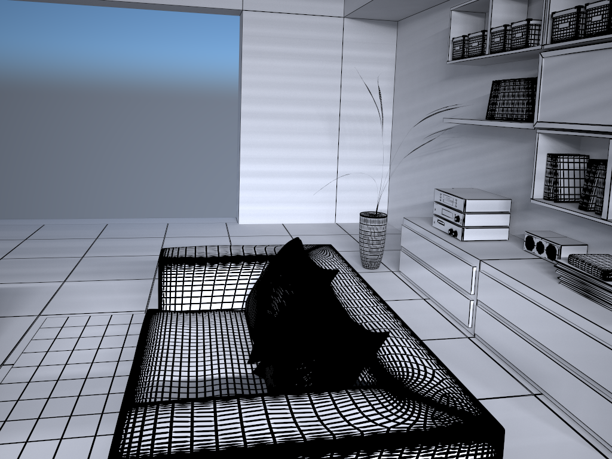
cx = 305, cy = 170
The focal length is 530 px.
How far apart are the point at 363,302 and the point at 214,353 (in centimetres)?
61

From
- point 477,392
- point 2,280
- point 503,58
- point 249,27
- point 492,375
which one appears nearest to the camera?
point 477,392

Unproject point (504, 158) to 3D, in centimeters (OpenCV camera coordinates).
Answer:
(139, -9, 369)

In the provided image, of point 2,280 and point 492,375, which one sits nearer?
point 492,375

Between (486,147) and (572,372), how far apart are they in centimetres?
201

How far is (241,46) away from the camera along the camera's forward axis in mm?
5492

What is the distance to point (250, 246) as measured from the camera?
267 centimetres

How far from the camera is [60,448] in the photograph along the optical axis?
1.91 metres

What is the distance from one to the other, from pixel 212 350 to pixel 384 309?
2.30ft

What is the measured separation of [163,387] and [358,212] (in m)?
4.25

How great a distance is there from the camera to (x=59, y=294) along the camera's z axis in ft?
11.3

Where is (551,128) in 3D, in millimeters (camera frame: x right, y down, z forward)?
(1370, -235, 2935)

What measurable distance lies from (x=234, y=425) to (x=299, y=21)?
4801 millimetres

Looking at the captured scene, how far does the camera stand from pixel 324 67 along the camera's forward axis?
18.4ft

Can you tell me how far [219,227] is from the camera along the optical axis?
5.45 metres

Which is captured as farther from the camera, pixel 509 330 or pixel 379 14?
pixel 379 14

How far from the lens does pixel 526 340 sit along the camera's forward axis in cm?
249

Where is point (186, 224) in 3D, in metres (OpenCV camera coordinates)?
(-1.25, 0.56, 5.53)

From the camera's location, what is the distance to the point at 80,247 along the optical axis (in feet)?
14.9

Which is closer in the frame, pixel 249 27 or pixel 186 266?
pixel 186 266

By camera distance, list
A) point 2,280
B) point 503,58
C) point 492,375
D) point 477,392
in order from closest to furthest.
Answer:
point 477,392, point 492,375, point 503,58, point 2,280

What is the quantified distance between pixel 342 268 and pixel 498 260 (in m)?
1.08

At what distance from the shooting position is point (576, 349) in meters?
2.16
